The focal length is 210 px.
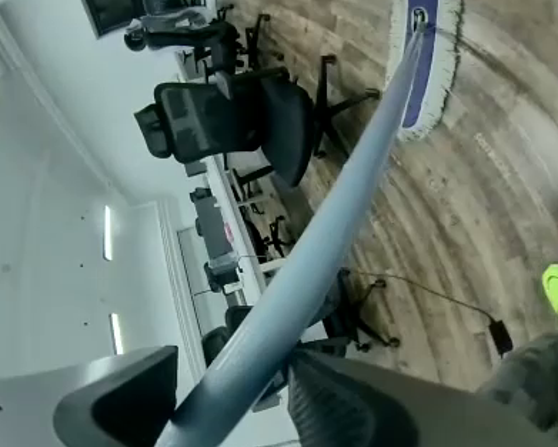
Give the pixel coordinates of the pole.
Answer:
(337, 214)

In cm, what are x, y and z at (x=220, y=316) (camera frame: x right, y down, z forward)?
(-141.2, 234.8, 496.8)

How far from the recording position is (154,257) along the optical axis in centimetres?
469.7

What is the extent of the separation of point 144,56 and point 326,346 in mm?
4590

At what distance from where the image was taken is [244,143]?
57.30 inches

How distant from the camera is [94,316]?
301.6 centimetres

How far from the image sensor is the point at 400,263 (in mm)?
1257

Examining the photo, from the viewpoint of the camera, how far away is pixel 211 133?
1.341 metres

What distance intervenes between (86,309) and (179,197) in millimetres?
3736

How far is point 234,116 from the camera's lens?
4.234 feet

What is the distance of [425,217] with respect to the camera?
103.2cm

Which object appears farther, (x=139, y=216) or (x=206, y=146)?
(x=139, y=216)

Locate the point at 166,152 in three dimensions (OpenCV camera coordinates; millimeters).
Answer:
(-756, -516, 1330)

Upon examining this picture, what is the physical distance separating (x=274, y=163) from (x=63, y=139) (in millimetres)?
4389

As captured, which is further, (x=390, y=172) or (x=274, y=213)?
(x=274, y=213)

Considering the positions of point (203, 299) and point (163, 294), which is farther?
point (203, 299)

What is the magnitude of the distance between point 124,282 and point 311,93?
5.133 m

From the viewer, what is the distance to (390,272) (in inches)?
53.15
